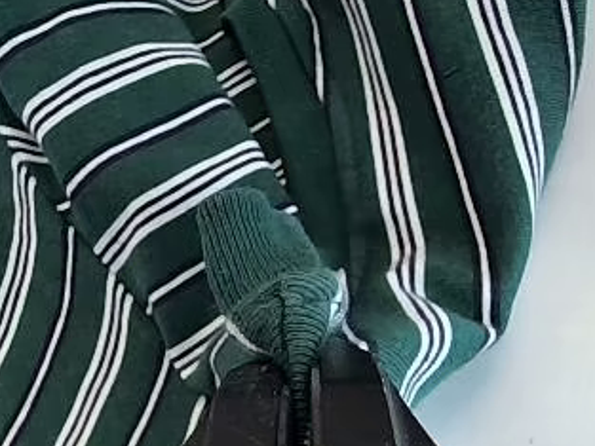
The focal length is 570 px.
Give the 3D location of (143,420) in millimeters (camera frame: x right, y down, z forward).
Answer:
(-39, 50, 138)

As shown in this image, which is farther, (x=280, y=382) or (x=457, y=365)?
(x=457, y=365)

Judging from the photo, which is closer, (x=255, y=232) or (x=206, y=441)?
(x=206, y=441)

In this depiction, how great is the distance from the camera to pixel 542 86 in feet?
0.565

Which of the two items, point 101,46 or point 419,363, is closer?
point 419,363

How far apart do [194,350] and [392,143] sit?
0.079 meters

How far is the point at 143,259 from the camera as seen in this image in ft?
0.474

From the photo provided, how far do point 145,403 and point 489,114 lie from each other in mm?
120

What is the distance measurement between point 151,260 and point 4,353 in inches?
2.37

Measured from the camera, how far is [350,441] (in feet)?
0.208

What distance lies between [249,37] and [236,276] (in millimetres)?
108

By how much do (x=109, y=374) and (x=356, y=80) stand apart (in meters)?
0.110

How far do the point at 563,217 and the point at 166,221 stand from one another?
0.109 metres

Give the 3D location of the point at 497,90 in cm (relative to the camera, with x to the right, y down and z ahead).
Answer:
(5.3, -3.4, 17.0)

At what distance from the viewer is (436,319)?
0.433 feet

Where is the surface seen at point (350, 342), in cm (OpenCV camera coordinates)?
(0.8, 1.8, 8.6)

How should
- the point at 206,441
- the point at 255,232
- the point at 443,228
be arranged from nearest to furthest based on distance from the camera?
the point at 206,441
the point at 255,232
the point at 443,228

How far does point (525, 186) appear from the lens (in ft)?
0.524

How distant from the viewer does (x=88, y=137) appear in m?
0.159

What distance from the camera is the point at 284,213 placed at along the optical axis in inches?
4.78

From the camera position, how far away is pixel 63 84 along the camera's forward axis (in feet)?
0.549

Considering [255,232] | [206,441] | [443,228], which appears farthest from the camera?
[443,228]

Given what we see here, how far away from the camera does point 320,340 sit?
85 millimetres
